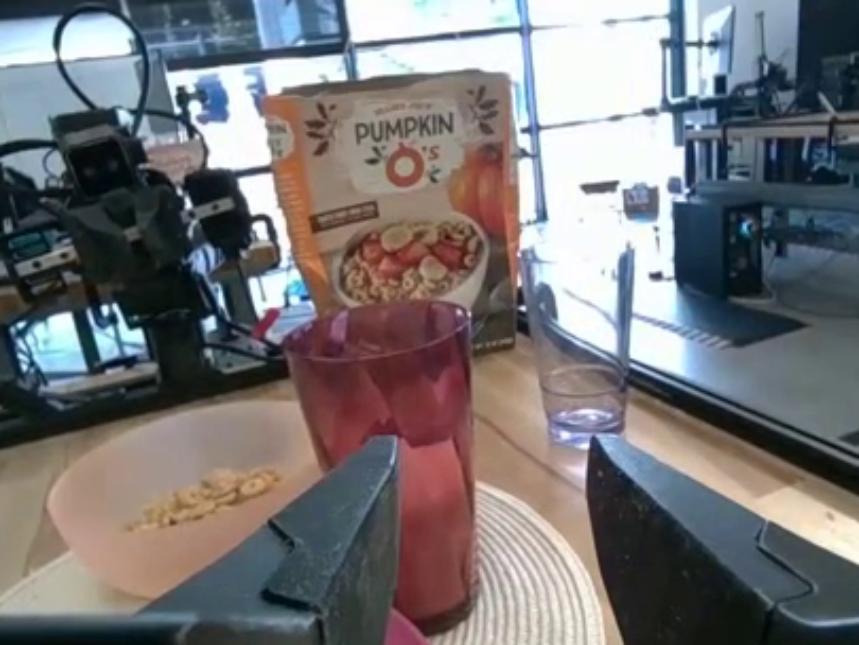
[INFO] the bowl near column 242, row 433 distance from lens: 520mm.
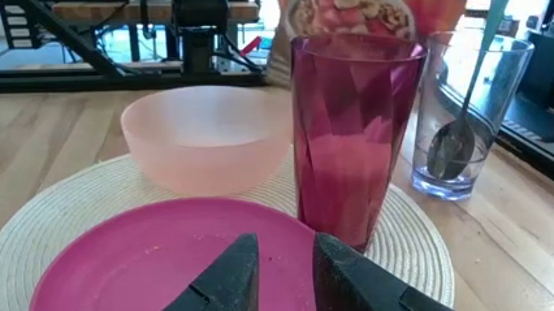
[INFO] the big round white placemat near column 107, row 190 distance from lens: 428mm.
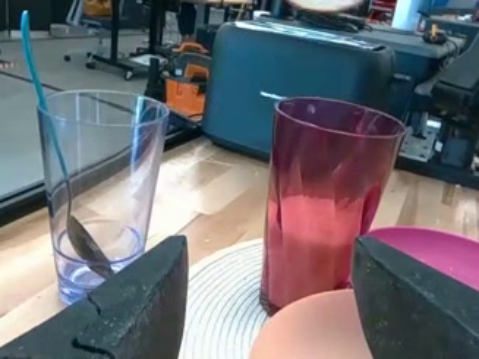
[INFO] the big round white placemat near column 226, row 315 distance from lens: 358mm.
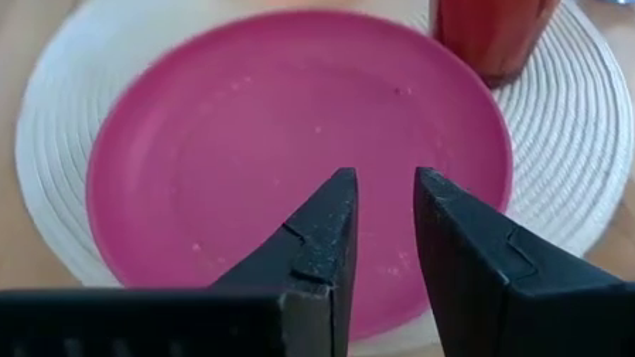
[INFO] the magenta plate near column 299, row 94 distance from lens: 275mm.
